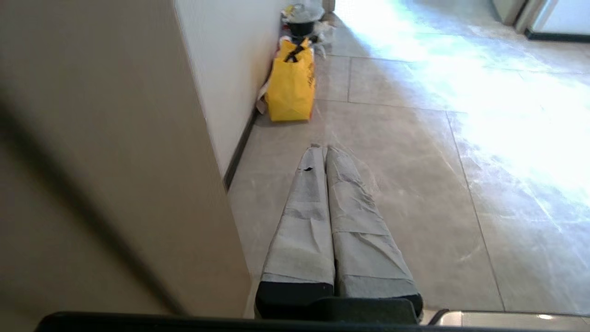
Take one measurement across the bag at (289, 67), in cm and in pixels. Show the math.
Real span ≈ 31.0 cm
Opposite edges: (288, 40), (291, 119)
Span in pixels = √((291 − 288)² + (119 − 40)²) = 79 px
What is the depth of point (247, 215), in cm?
90.6
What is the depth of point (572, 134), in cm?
115.9
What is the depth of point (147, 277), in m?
0.281
